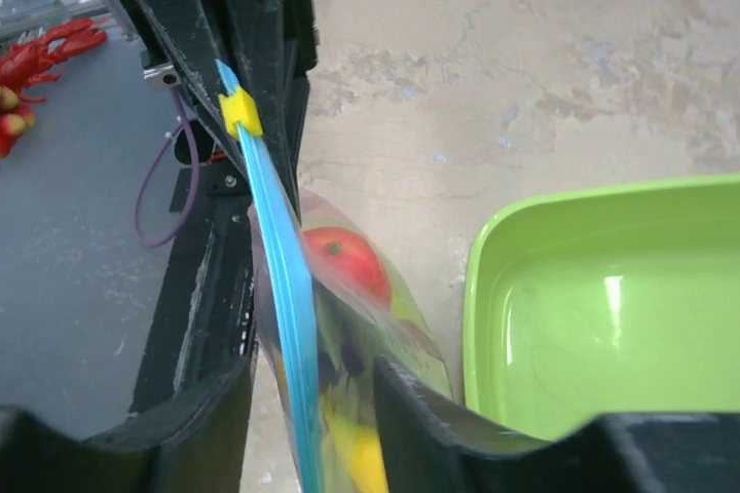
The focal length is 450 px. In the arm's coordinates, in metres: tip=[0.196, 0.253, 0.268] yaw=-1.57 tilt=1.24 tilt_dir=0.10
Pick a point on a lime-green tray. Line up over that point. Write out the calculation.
Lime-green tray: pixel (605, 290)
Going straight down, the gripper lands at: (311, 361)
Offset right in the picture ≈ 0.184 m
Offset up in the picture ≈ 0.108 m
Picture right, in the arm's axes = (cos(yaw), sin(yaw)) = (cos(-1.57), sin(-1.57)) = (0.001, -1.000)
Picture up, in the arm's axes = (-sin(yaw), cos(yaw)) = (1.000, 0.001)
Move = offset right * picture right + offset up * picture up = 0.184 * (0.001, -1.000) + 0.108 * (1.000, 0.001) = (0.108, -0.184) m
Goal = tip + move = (0.196, 0.253) + (0.108, -0.184) = (0.304, 0.069) m
Length of the move = sqrt(0.108^2 + (-0.184)^2) = 0.213 m
Lined up before the move (within 0.02 m)? 0.213 >= 0.02, so no
